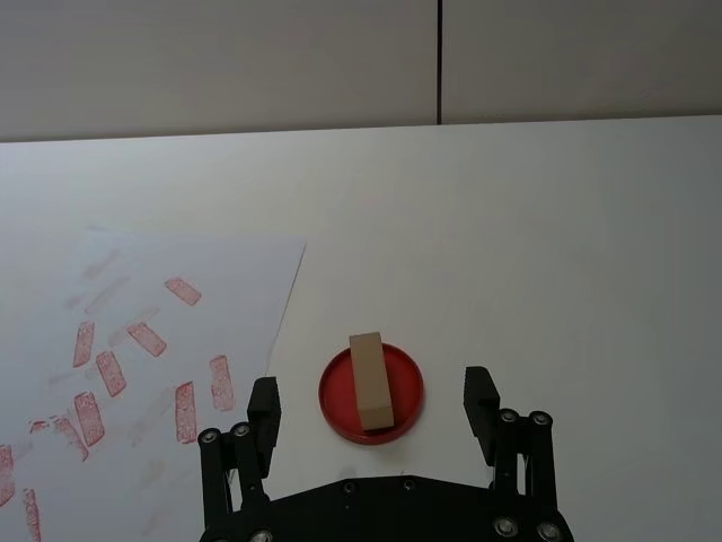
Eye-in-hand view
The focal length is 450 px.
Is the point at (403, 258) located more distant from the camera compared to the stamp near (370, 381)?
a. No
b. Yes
b. Yes
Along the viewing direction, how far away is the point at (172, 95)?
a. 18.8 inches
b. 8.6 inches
a. 18.8 inches
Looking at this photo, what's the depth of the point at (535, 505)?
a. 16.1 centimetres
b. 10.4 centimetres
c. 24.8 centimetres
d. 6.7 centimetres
b. 10.4 centimetres
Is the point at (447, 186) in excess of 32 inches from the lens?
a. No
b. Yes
a. No
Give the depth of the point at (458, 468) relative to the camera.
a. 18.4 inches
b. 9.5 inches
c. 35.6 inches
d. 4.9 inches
b. 9.5 inches
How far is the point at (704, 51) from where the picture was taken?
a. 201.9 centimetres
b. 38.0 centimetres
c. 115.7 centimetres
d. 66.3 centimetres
b. 38.0 centimetres
